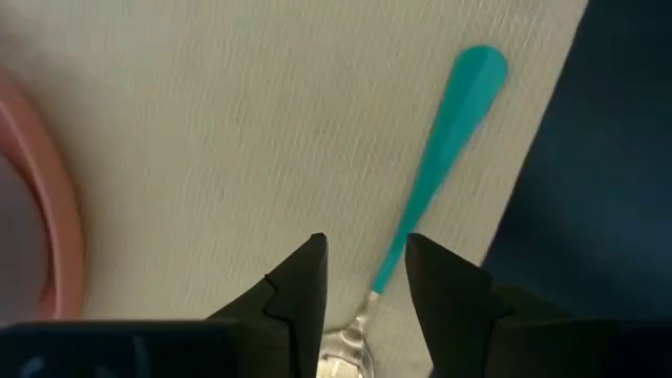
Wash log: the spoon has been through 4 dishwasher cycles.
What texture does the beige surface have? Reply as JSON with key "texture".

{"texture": "fine ribbed lines"}

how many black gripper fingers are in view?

two

From where this photo was taken, how far away is the teal handle at (x=453, y=119)? A rough figure will do. Say it as you would aloud.

Fourteen centimetres.

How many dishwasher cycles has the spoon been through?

4 cycles

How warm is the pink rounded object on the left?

can't tell from a photo

Is pixel (x=292, y=237) in excess of 8 centimetres from the lens? Reply YES or NO.

YES.

